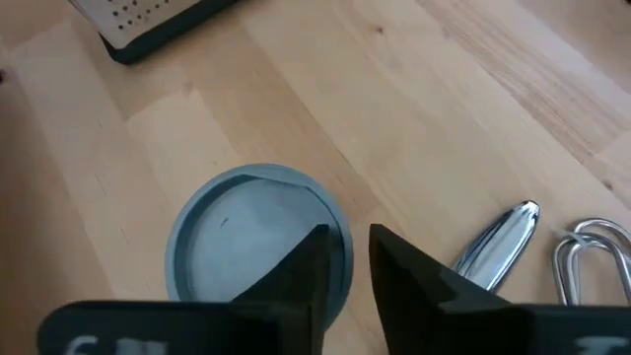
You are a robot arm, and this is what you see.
Query: distance from camera to the spot at pixel <164, 226>, in inches? Digits only.
Result: 6.8
Query: How far is the spot at pixel <192, 100> from where the picture was taken, in inches? Digits only.
Result: 7.6
Query: At what distance from the camera does the spot at pixel <68, 284> appear, in inches? Digits only.
Result: 6.7
Query: How far away does the spot at pixel <289, 150> sit from the point where this was shot, in inches? Digits only.
Result: 7.0
Query: Report the point-to-point distance between the spot at pixel <387, 111> and the spot at pixel <68, 284>. Measure in inches. Digits only.
Result: 7.7
Query: distance from camera to the spot at pixel <387, 111>, in inches? Digits only.
Result: 7.0
Query: What is the distance between the camera and the spot at pixel <413, 114>, in inches? Digits only.
Result: 6.9
